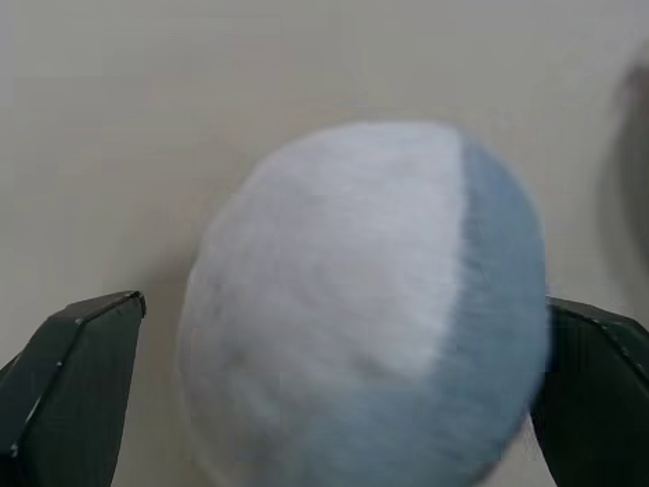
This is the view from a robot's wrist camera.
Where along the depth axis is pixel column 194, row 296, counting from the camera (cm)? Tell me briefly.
Approximately 9.2 cm.
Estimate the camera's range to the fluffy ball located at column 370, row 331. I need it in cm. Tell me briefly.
Close to 7.2 cm.
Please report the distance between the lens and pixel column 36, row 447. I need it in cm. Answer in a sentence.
It's about 5.8 cm away.
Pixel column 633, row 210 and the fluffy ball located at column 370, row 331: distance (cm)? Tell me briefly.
Just about 11.1 cm.
